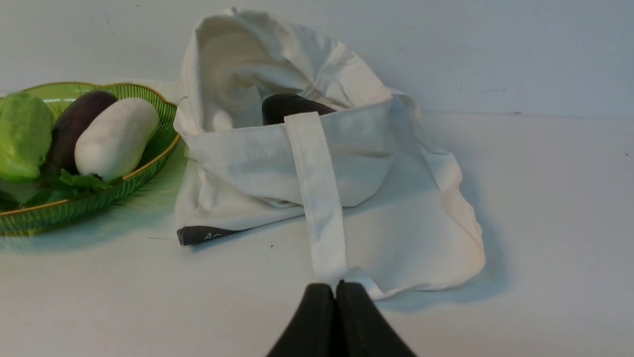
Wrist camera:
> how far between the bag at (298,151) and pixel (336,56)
8 inches.
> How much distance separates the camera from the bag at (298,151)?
13 inches.
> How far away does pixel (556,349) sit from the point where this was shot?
3 inches.
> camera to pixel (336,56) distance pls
19 inches.
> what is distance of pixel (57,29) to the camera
22 inches.
